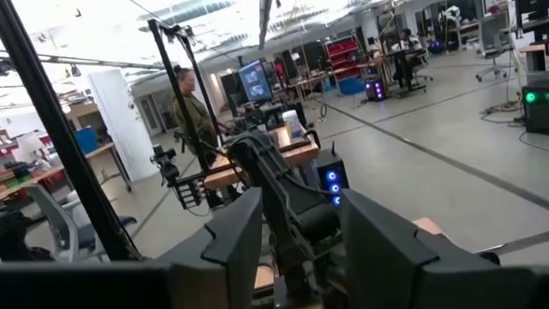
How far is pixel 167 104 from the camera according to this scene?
5.808 metres

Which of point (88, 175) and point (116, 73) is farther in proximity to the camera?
point (116, 73)

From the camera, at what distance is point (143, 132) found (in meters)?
5.589

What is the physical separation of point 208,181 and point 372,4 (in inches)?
210.79

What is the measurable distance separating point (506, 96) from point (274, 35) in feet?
12.843

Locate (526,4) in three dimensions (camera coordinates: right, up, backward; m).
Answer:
(2.918, 1.739, -3.461)

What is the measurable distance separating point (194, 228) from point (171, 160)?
148.7cm

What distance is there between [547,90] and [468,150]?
88.2 cm

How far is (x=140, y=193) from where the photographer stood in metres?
5.213

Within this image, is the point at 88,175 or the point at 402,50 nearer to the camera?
the point at 88,175

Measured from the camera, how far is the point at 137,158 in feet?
18.481

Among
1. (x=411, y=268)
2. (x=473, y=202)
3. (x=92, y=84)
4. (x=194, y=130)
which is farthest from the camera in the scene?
(x=92, y=84)

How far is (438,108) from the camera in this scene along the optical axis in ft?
16.335

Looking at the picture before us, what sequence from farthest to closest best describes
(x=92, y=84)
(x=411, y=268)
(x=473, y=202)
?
1. (x=92, y=84)
2. (x=473, y=202)
3. (x=411, y=268)

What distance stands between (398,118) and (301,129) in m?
3.409

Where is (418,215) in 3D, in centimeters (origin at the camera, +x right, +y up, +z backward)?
(115.3, -48.4, -241.4)

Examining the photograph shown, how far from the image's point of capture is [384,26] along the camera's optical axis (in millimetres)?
5727

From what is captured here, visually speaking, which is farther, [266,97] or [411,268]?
[266,97]

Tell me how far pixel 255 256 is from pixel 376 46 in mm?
6630

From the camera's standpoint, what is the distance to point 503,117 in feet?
12.355

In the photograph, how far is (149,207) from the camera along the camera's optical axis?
4375 millimetres

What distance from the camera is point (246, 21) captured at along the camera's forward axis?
216.75 inches

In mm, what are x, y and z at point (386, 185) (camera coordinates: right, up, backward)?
(1131, -311, -3065)
